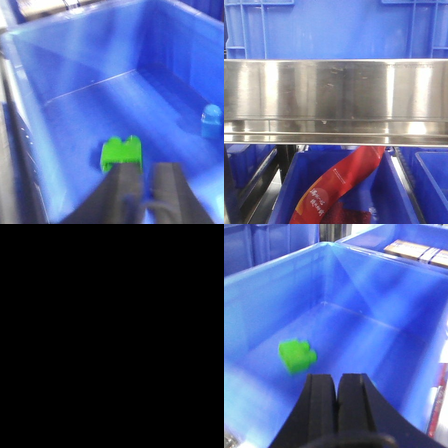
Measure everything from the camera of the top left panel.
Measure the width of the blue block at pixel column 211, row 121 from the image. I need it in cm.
3.1cm.
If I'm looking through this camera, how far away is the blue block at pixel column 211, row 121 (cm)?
41.5cm.
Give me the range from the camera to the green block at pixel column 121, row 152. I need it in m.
0.397m.
